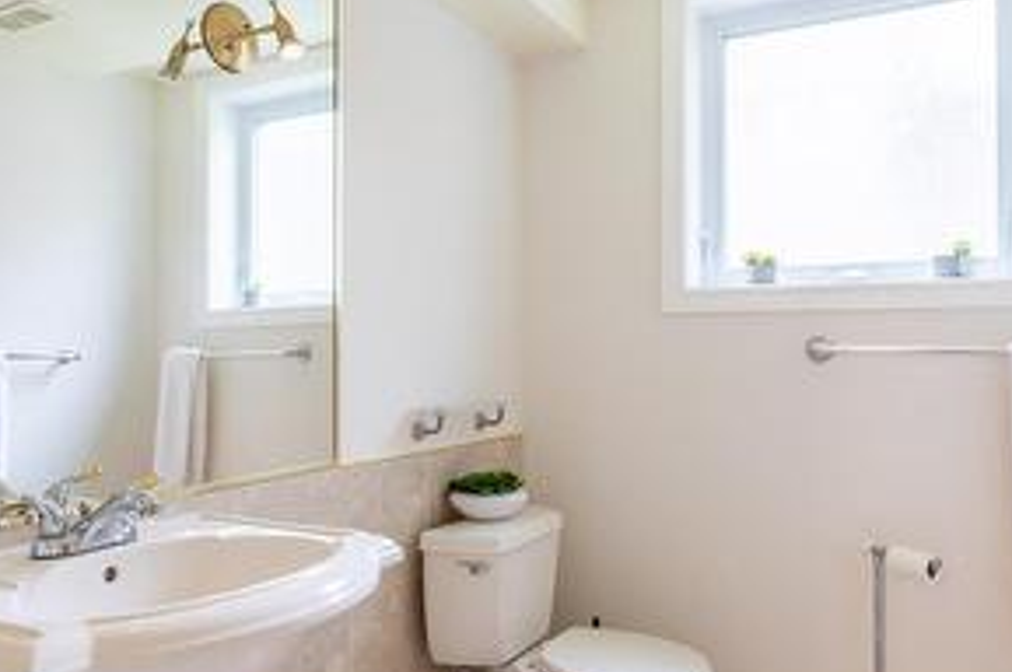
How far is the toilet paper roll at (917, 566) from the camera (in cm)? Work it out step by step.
Edges: (885, 556), (942, 570)
Physical span ≈ 13.8 cm
Span in the image = √((942 − 885)² + (570 − 556)²) = 59 px
Focal length ≈ 780 px
Depth = focal length × physical span / span in the image = 780 × 13.8 / 59 = 182.4 cm
